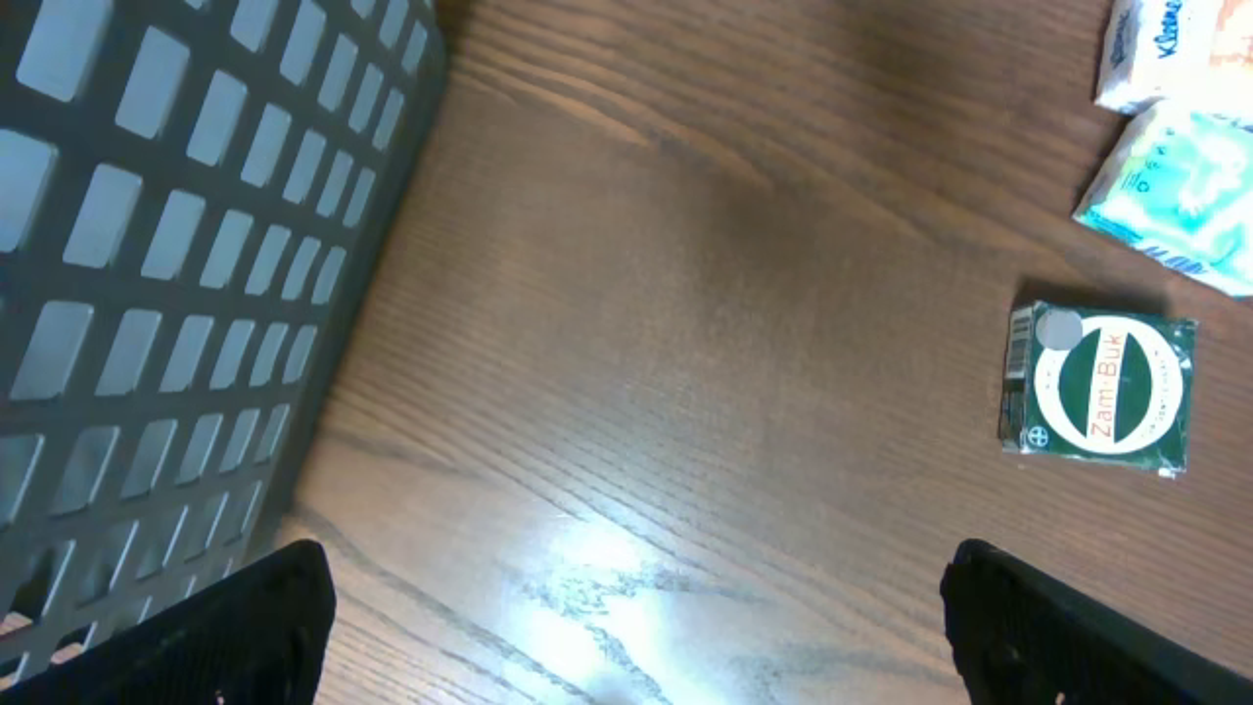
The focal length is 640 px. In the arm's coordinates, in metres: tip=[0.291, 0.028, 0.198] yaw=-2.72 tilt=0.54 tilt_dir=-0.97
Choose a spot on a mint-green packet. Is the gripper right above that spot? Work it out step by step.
Mint-green packet: pixel (1167, 202)
Going straight down, the gripper lands at: (674, 459)
Gap right in the picture ≈ 0.199 m
Gap up in the picture ≈ 0.108 m
Picture right, in the arm's axes = (cos(yaw), sin(yaw)) = (cos(-2.72), sin(-2.72)) = (-0.912, -0.409)
Picture up, in the arm's axes = (-sin(yaw), cos(yaw)) = (0.409, -0.912)
Move = gap right × picture right + gap up × picture up = 0.199 × (-0.912, -0.409) + 0.108 × (0.409, -0.912) = (-0.137, -0.180) m
Target = tip + move = (0.291, 0.028) + (-0.137, -0.180) = (0.154, -0.152) m
Length of the move = √((-0.137)² + (-0.180)²) = 0.226 m
Lined up (within 0.02 m)? 0.226 ≥ 0.02, so no
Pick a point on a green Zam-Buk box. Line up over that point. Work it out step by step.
Green Zam-Buk box: pixel (1099, 363)
Going straight down, the gripper lands at: (674, 459)
Gap right in the picture ≈ 0.174 m
Gap up in the picture ≈ 0.044 m
Picture right, in the arm's axes = (cos(yaw), sin(yaw)) = (cos(-2.72), sin(-2.72)) = (-0.912, -0.409)
Picture up, in the arm's axes = (-sin(yaw), cos(yaw)) = (0.409, -0.912)
Move = gap right × picture right + gap up × picture up = 0.174 × (-0.912, -0.409) + 0.044 × (0.409, -0.912) = (-0.141, -0.111) m
Target = tip + move = (0.291, 0.028) + (-0.141, -0.111) = (0.150, -0.083) m
Length of the move = √((-0.141)² + (-0.111)²) = 0.179 m
Already lined up (within 0.02 m)? 0.179 ≥ 0.02, so no
